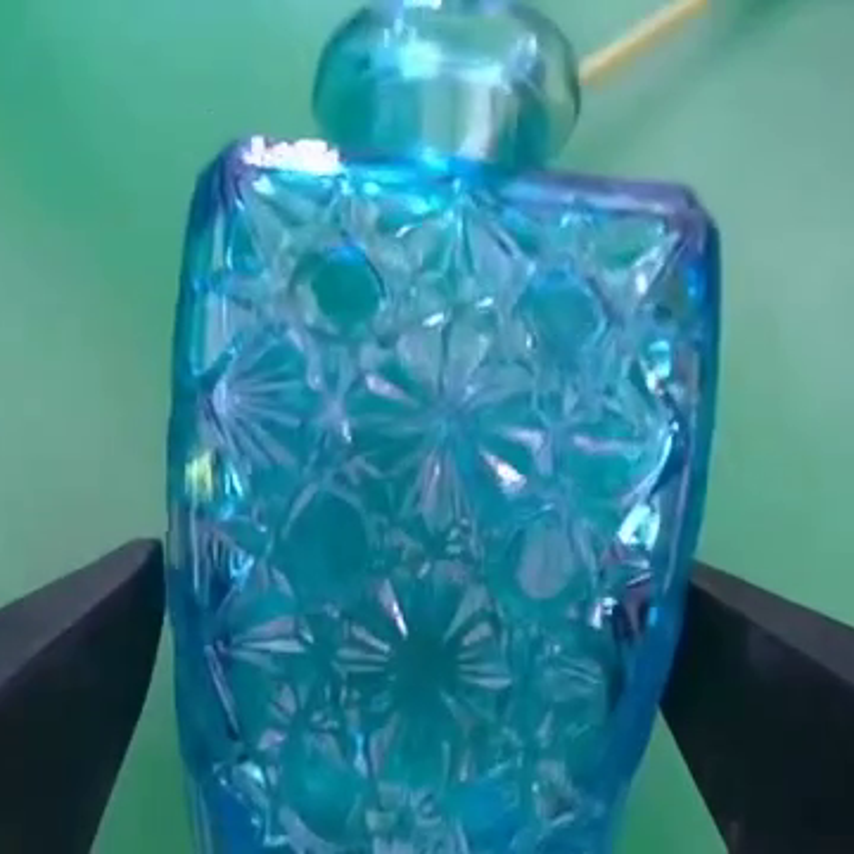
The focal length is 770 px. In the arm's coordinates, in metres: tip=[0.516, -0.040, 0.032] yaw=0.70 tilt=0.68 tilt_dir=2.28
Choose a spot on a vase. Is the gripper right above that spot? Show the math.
Vase: pixel (435, 475)
Where the gripper would land: (405, 569)
Offset right in the picture: about 0.002 m
Offset up in the picture: about 0.009 m
Picture right, in the arm's axes = (cos(yaw), sin(yaw)) = (cos(0.70), sin(0.70)) = (0.765, 0.644)
Picture up, in the arm's axes = (-sin(yaw), cos(yaw)) = (-0.644, 0.765)
Move = offset right * picture right + offset up * picture up = 0.002 * (0.765, 0.644) + 0.009 * (-0.644, 0.765) = (-0.004, 0.008) m
New position = tip + move = (0.516, -0.040) + (-0.004, 0.008) = (0.512, -0.032) m
Length of the move = sqrt((-0.004)^2 + 0.008^2) = 0.009 m
Lined up (within 0.02 m)? 0.009 < 0.02, so yes
